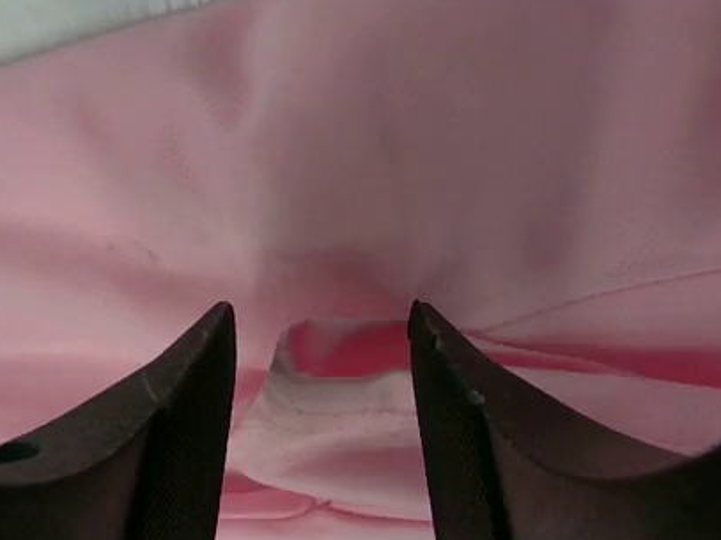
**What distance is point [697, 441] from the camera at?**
Roughly 17.2 cm

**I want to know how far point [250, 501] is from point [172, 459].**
Roughly 13.0 cm

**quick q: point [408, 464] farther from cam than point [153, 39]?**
Yep

